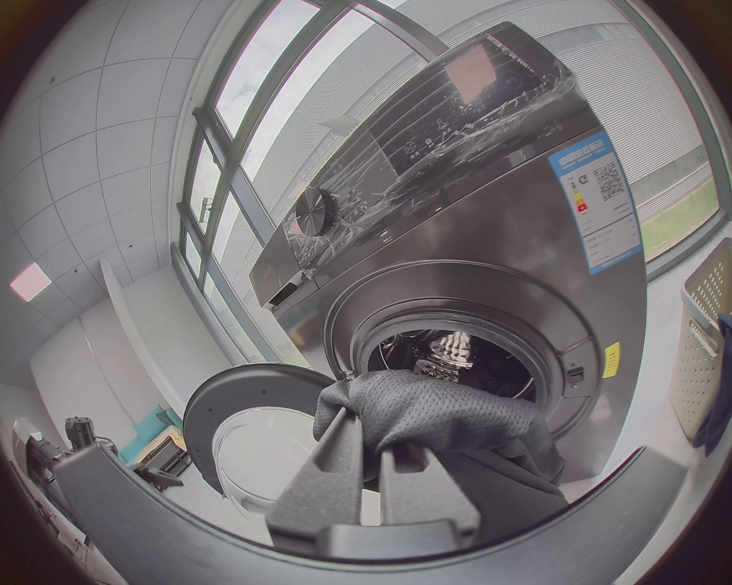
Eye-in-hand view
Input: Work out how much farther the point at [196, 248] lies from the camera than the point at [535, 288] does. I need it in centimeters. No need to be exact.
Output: 206cm.
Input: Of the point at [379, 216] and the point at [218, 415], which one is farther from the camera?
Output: The point at [218, 415].
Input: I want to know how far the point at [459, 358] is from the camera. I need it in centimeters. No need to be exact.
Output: 55cm.
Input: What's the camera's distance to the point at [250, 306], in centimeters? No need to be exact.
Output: 230cm.
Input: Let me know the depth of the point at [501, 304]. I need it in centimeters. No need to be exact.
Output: 18cm.
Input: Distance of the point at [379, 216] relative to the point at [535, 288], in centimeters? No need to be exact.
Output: 17cm.
